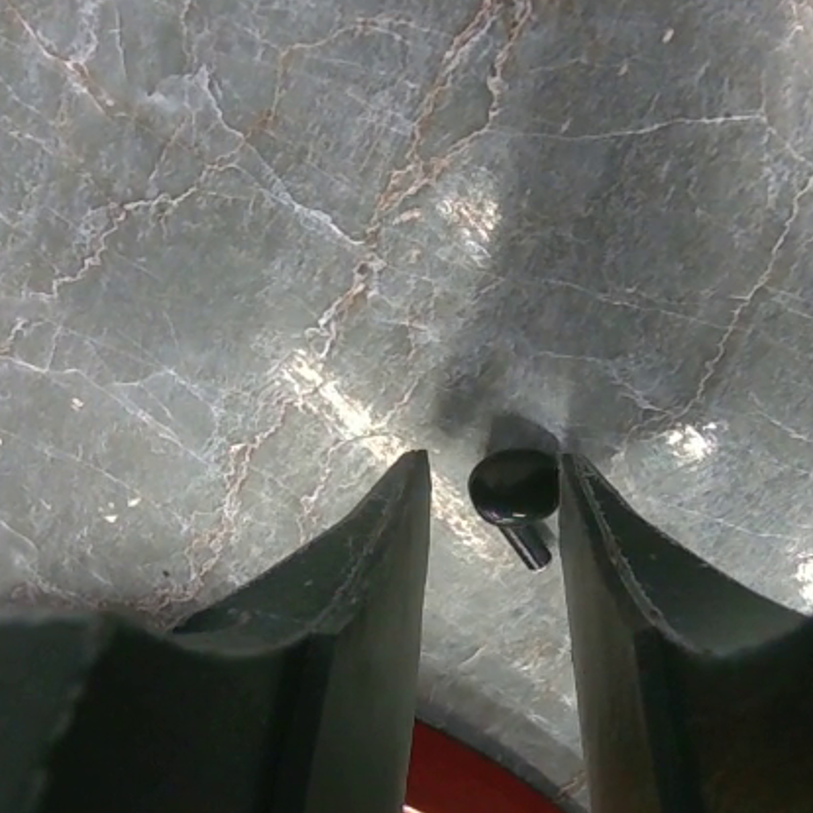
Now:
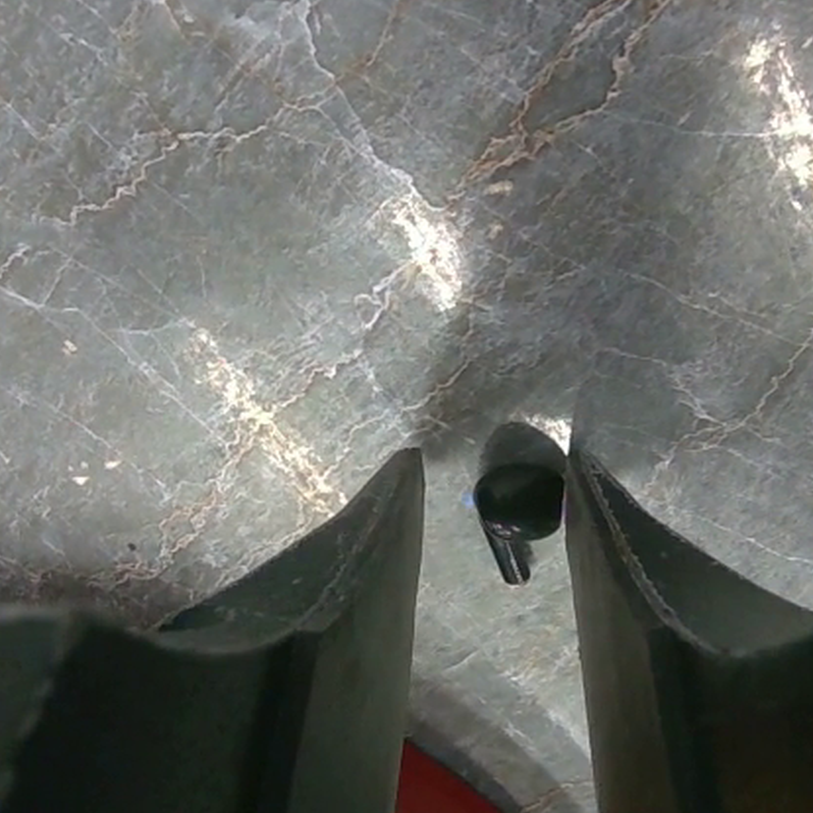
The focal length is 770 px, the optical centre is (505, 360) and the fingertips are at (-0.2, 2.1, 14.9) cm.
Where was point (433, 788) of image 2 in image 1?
[470, 775]
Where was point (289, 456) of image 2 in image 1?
[280, 481]
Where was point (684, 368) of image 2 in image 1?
[618, 362]
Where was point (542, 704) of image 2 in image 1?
[556, 690]
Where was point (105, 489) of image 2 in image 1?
[132, 525]
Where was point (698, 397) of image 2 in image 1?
[637, 389]
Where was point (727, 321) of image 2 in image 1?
[650, 313]
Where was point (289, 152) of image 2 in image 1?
[220, 208]
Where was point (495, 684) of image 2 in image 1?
[508, 674]
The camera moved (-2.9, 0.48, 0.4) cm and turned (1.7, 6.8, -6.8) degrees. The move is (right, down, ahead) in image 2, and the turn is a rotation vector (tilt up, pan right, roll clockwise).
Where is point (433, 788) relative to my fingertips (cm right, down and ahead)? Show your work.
In image 1: (470, 775)
Lens distortion: small
With the camera's turn undone = (470, 775) rotated by (-1.7, -6.8, 6.8) degrees = (324, 799)
Parallax in x = 324 - 433 = -109 px
Pixels from centre = 324 - 505 = -181 px
Depth = (focal length * move right - pixels from centre * move ahead) / parallax = (770 * (-2.9) - (-181) * 0.4) / (-109) = (-2233 - (-72.4)) / (-109) = -2160.6 / (-109) = 19.8 cm
Right of the camera = (x - centre x) * depth / focal length = (433 - 505) * 19.8 / 770 = -1.9 cm
Down from the camera = (y - centre y) * depth / focal length = (788 - 360) * 19.8 / 770 = 11.0 cm
Offset = (right, down, depth) - fingertips = (-1.9, 11.0, 19.8) - (-0.2, 2.1, 14.9) = (-1.7, 8.9, 4.9) cm
Between the fingers? no
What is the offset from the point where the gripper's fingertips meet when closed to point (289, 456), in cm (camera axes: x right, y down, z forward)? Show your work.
In image 1: (280, 481)
Lens distortion: small
With the camera's turn undone = (280, 481) rotated by (-1.7, -6.8, 6.8) degrees = (161, 476)
Parallax in x = 161 - 289 = -128 px
Pixels from centre = 161 - 505 = -344 px
Depth = (focal length * move right - pixels from centre * move ahead) / parallax = (770 * (-2.9) - (-344) * 0.4) / (-128) = (-2233 - (-137.6)) / (-128) = -2095.4 / (-128) = 16.4 cm
Right of the camera = (x - centre x) * depth / focal length = (289 - 505) * 16.4 / 770 = -4.6 cm
Down from the camera = (y - centre y) * depth / focal length = (456 - 360) * 16.4 / 770 = 2.0 cm
Offset = (right, down, depth) - fingertips = (-4.6, 2.0, 16.4) - (-0.2, 2.1, 14.9) = (-4.4, -0.1, 1.5) cm
Between the fingers? maybe
